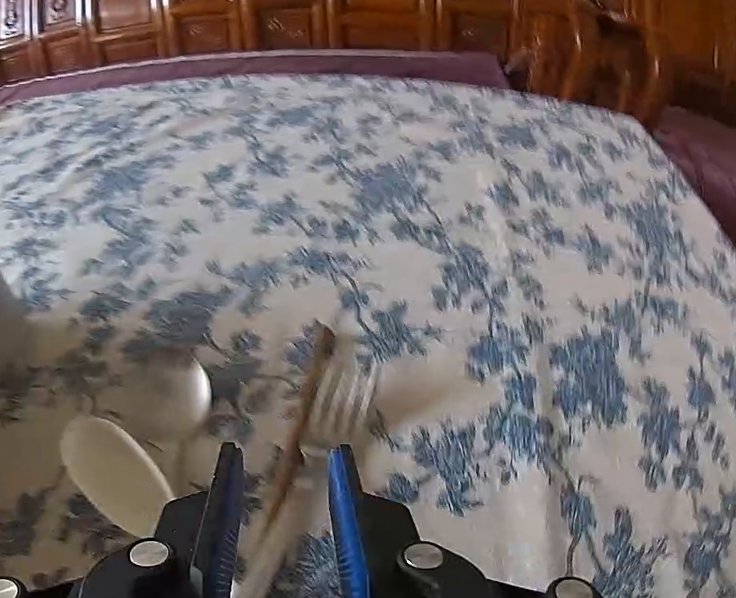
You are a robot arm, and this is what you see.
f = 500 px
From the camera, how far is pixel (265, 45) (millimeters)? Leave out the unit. 1145
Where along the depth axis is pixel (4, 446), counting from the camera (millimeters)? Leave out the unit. 192
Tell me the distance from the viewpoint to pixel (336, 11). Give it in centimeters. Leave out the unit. 108.7
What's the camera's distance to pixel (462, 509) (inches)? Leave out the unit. 7.5
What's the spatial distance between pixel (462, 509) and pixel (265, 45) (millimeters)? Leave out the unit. 1246
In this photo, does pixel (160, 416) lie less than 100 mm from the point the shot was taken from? no
